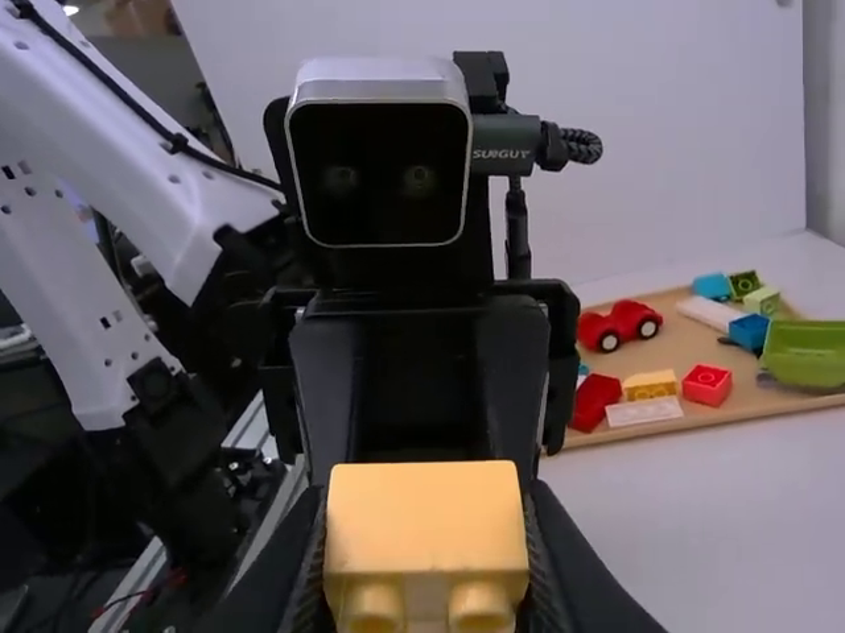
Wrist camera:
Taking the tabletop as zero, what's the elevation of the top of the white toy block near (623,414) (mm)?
17 mm
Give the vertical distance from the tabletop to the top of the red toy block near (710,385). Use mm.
26 mm
